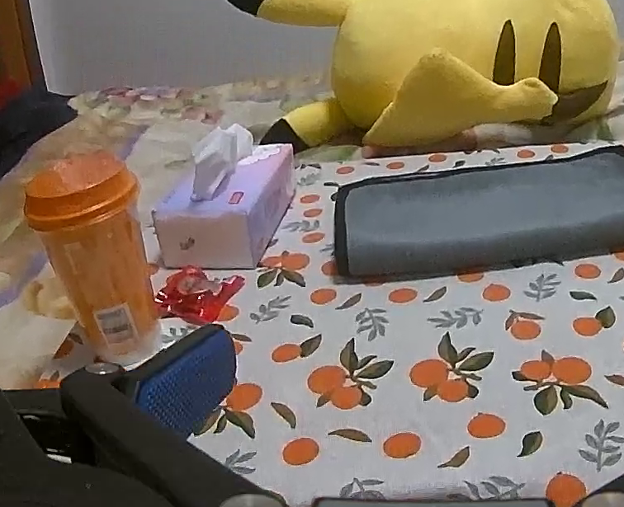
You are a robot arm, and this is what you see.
Operator: From the camera, how far is the grey towel @ (498, 215)? Give it in centimeters. Leave out the unit.
Robot: 51.1
Operator: From the camera, how far is the yellow plush toy @ (473, 54)? Give it in centimeters. Leave out the unit.
Robot: 71.4
Operator: From the camera, how far is the tissue box @ (225, 211)? Give it in centimeters. Leave out the unit.
Robot: 50.9
Operator: From the camera, how far is the orange cup @ (97, 256)? Give it in centimeters. Leave out the unit.
Robot: 38.8
Operator: From the camera, how far is the orange-print cloth @ (473, 359)? Give it in centimeters. Leave out the unit.
Robot: 38.1
Operator: From the camera, how far is the red wrapper @ (196, 289)? Give it in centimeters. Leave out the unit.
Robot: 48.4
Operator: How much farther into the scene does the spot at (19, 58) lie than the spot at (428, 98)? Give it in centimeters. Leave out the unit.
Robot: 110.7
